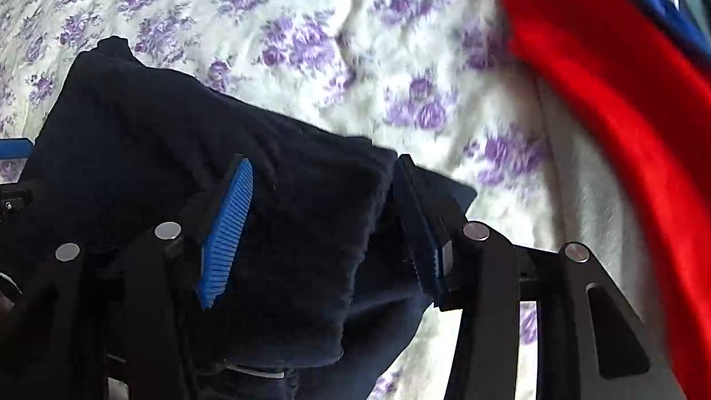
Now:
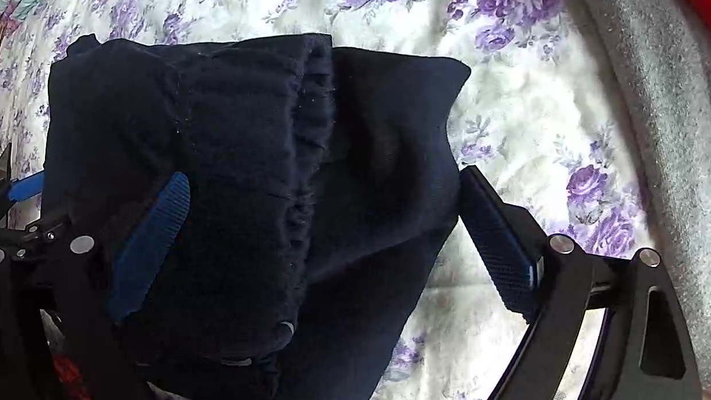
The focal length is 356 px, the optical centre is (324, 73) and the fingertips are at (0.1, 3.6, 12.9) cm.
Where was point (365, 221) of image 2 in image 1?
[389, 281]
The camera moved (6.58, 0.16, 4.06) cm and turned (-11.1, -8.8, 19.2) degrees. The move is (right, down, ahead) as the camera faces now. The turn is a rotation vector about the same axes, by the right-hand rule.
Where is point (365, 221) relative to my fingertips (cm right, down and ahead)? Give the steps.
Same point in image 1: (389, 281)
Lens distortion: too large to triangulate
Estimated depth ≈ 11.2 cm
Right of the camera ≈ 1.4 cm
Down from the camera ≈ 4.9 cm
Offset = (right, down, depth) − fingertips = (1.4, 4.9, 11.2) − (0.1, 3.6, 12.9) = (1.3, 1.3, -1.7) cm
Would the fingertips close on that exact spot? yes
